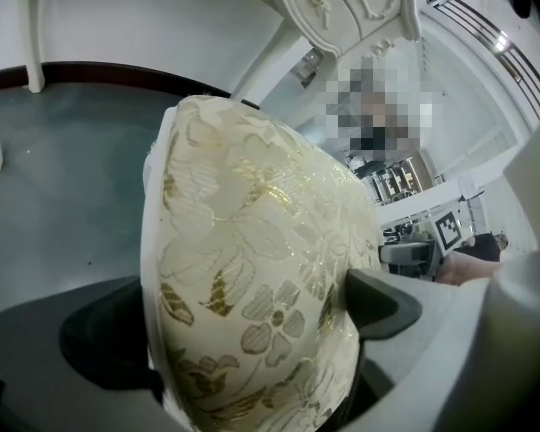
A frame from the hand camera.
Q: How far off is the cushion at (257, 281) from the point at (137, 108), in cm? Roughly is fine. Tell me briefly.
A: The distance from the point at (137, 108) to the cushion at (257, 281) is 76 cm.
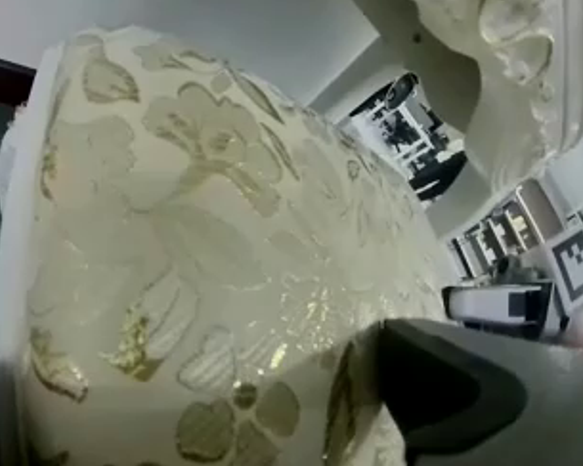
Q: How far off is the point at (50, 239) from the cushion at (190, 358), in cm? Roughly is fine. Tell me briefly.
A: The distance from the cushion at (190, 358) to the point at (50, 239) is 5 cm.
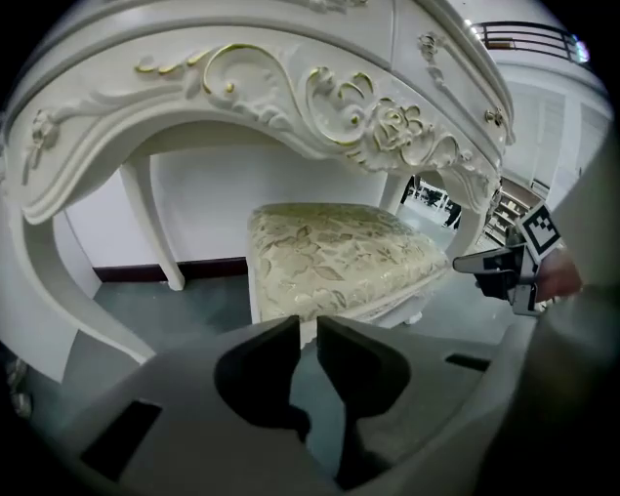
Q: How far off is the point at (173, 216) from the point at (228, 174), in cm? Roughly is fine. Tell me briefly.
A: The distance from the point at (228, 174) to the point at (173, 216) is 26 cm.
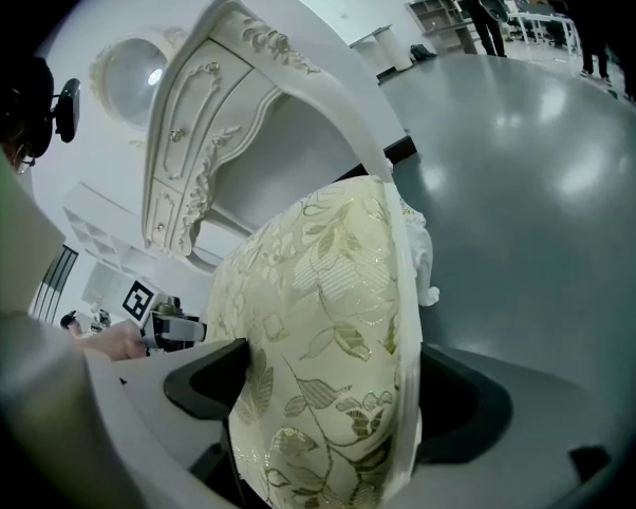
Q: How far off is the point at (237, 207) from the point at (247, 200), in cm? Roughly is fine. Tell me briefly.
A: The distance from the point at (247, 200) to the point at (237, 207) is 8 cm.
